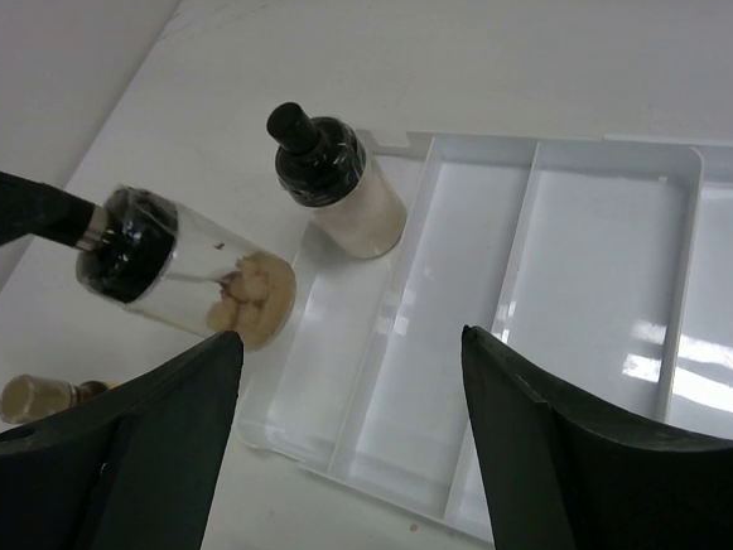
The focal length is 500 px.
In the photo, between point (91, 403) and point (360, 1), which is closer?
point (91, 403)

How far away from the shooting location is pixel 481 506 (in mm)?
309

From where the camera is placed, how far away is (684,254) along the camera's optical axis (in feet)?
1.042

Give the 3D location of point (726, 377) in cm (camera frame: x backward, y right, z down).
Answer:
(-28.9, 21.1, 6.0)

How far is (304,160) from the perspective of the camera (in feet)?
1.016

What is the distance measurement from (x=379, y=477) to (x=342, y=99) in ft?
1.122

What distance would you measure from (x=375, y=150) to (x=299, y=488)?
28.0 cm

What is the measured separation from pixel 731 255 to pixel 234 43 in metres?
0.532

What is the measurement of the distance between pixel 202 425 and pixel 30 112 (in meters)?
0.590

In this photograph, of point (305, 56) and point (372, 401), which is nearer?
point (372, 401)

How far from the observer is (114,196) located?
0.250m

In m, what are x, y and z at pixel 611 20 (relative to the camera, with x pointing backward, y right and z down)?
(-0.412, 0.205, -0.213)

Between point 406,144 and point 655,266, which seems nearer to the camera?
point 655,266

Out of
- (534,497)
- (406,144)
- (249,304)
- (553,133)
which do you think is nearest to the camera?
(534,497)

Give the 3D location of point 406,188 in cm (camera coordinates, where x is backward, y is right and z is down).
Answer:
(-41.6, 3.4, -7.2)

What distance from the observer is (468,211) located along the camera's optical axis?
1.274 ft

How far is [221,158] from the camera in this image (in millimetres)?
511

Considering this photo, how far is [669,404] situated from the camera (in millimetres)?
290

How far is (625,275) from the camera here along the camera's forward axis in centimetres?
33.0

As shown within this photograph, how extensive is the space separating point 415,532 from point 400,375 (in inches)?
4.04

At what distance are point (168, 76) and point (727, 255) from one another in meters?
0.593

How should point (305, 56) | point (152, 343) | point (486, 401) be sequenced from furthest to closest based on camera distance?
point (305, 56)
point (152, 343)
point (486, 401)

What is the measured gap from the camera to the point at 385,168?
0.432m
